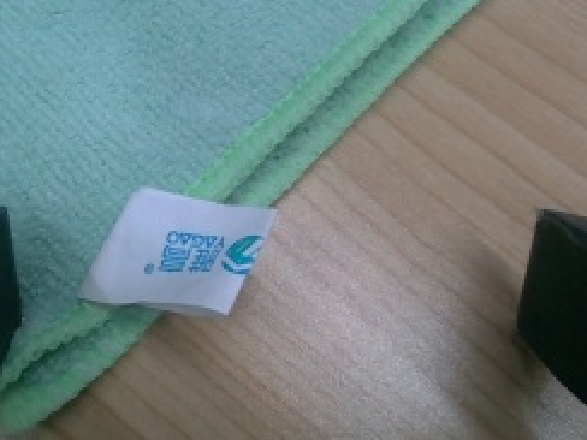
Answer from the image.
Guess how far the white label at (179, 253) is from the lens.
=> 8 centimetres
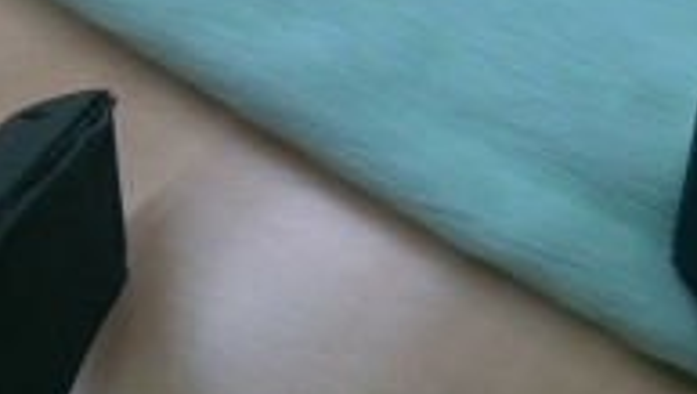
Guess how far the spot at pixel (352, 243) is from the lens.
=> 11 centimetres
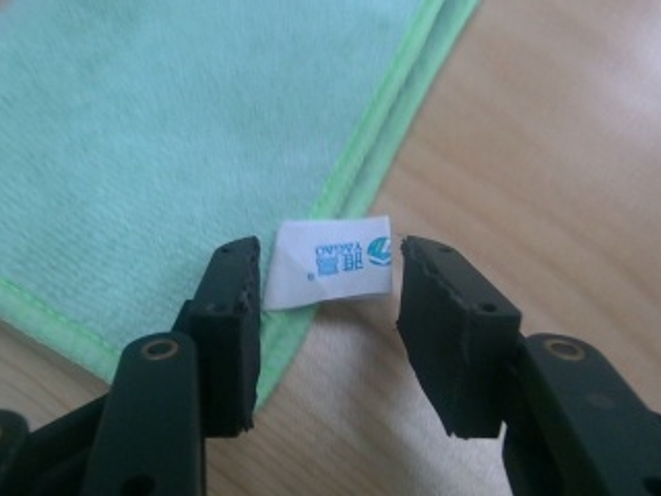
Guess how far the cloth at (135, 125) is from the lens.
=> 13 centimetres
